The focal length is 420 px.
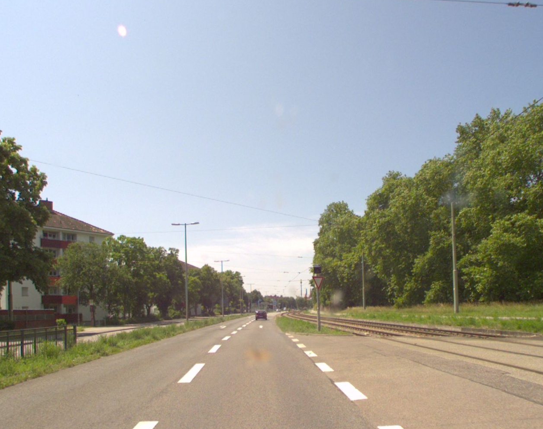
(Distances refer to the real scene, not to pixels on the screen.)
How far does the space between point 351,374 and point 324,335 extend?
12.7 metres

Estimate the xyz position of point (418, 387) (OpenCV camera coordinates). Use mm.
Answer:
(2478, 2872, 6799)

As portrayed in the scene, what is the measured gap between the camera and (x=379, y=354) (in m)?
11.6

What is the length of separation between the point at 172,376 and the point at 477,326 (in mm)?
17077

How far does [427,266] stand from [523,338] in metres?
38.4

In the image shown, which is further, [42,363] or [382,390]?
[42,363]

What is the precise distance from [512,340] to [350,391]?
10553mm

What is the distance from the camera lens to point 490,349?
1211 cm

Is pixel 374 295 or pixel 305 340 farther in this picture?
pixel 374 295

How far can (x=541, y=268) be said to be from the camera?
46643 millimetres

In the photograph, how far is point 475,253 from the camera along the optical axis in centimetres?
5324

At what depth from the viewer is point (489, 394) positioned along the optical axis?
6064mm

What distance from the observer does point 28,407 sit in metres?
6.06

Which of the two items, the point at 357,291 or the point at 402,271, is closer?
the point at 402,271

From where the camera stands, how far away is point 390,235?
62.0 meters

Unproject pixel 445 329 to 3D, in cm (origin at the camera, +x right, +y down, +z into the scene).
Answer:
(959, 633, 2297)

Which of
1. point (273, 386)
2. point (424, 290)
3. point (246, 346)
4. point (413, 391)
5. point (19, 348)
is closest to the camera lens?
point (413, 391)

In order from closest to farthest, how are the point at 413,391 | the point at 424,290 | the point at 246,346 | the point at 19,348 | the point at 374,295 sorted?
the point at 413,391, the point at 19,348, the point at 246,346, the point at 424,290, the point at 374,295

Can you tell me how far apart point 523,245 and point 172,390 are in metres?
46.0

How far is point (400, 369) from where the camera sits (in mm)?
8779

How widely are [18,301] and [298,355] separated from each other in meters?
54.7

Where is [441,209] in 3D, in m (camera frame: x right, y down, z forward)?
(22.96, -0.34, 59.75)

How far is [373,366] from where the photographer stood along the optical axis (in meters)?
9.55
